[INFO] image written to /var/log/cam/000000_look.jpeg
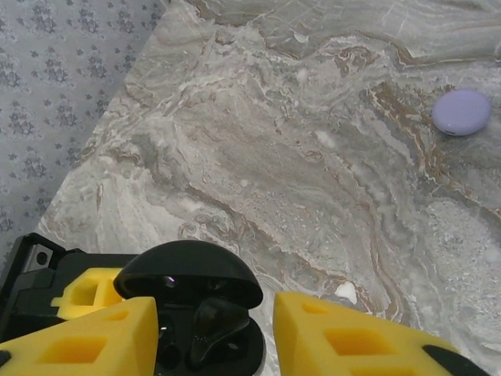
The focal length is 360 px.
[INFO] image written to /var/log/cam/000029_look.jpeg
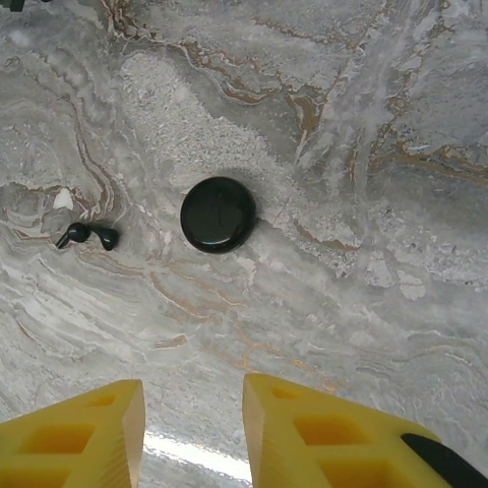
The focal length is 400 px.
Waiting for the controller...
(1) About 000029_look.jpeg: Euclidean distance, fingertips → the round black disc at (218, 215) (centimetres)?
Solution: 16.1cm.
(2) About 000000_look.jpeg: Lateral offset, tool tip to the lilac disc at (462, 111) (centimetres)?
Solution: 25.0cm right.
